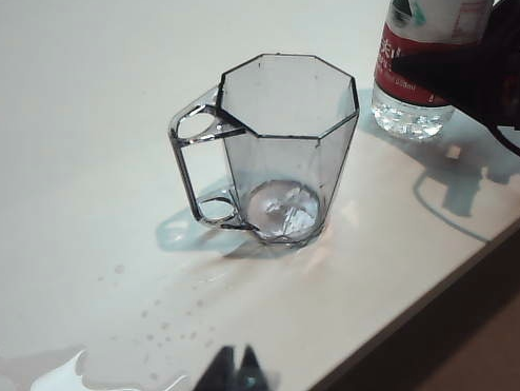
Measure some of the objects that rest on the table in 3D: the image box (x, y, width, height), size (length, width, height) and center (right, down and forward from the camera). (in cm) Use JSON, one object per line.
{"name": "clear plastic mug", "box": [168, 54, 191, 191], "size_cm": [10.2, 6.3, 10.3], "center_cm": [0.3, -2.3, 29.5]}

